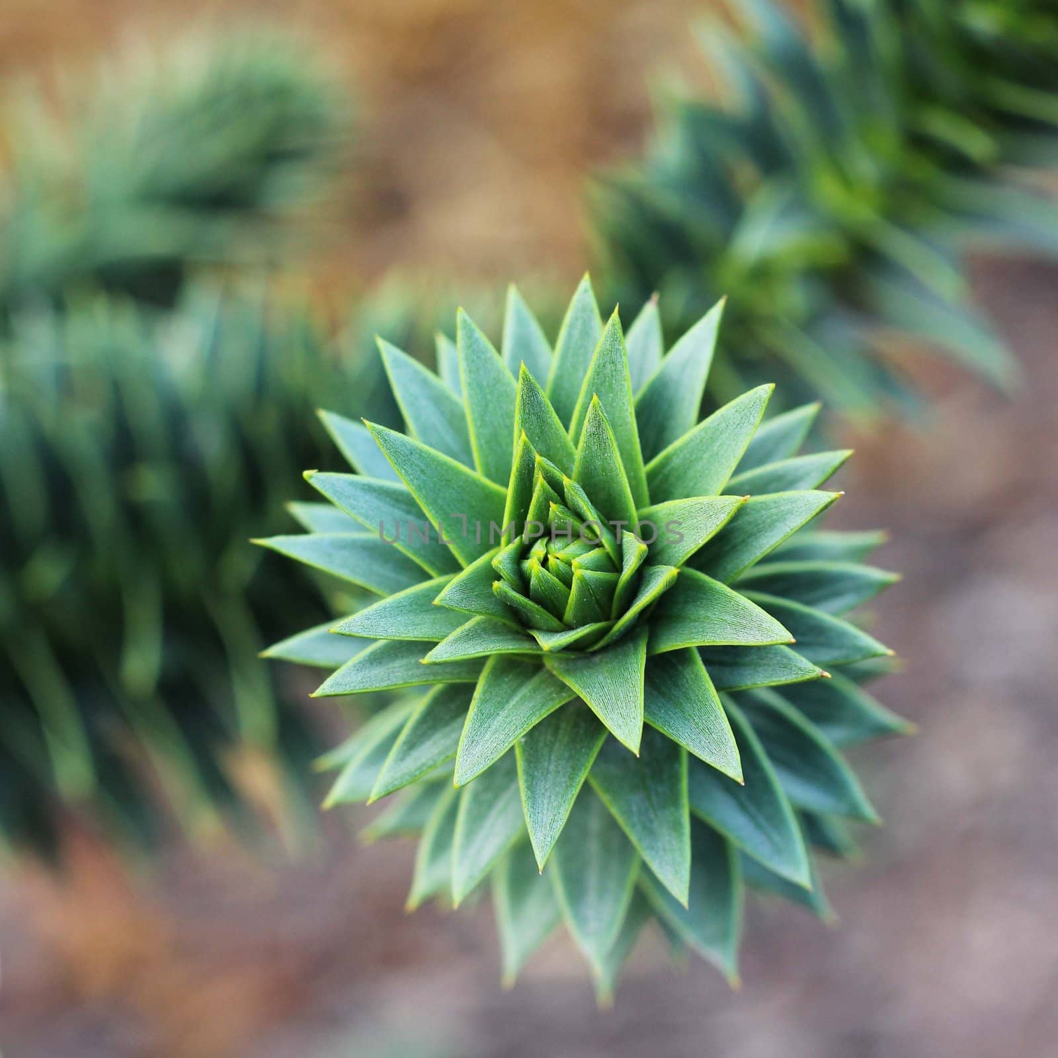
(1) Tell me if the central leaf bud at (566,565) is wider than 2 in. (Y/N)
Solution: N
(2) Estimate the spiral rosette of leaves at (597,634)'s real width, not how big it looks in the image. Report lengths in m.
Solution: approximately 0.092 m
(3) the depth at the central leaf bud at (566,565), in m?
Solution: approximately 0.194 m
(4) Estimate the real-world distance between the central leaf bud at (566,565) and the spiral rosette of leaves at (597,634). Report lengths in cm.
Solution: approximately 1.0 cm
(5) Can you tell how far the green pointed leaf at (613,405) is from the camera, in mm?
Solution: approximately 194 mm
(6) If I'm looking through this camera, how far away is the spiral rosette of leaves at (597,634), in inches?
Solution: approximately 7.8 in
